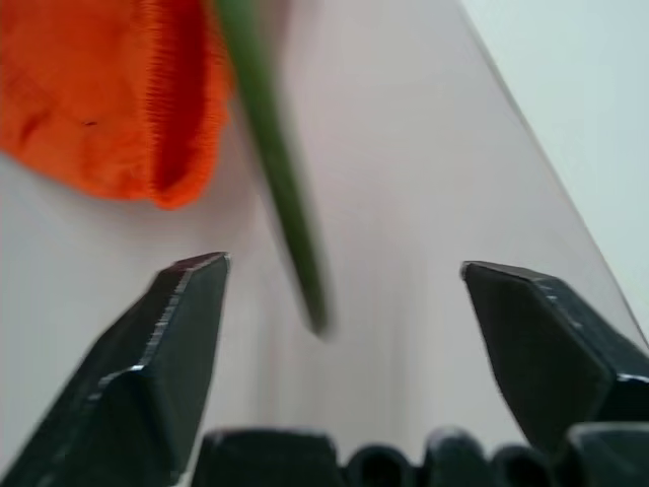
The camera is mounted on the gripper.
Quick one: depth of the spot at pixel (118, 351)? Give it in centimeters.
Depth: 6.0 centimeters.
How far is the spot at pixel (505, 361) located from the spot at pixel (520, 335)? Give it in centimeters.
Looks like 0.9 centimeters.
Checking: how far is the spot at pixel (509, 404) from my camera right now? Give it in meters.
That's 0.080 meters.
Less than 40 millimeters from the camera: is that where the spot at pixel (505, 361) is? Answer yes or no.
No
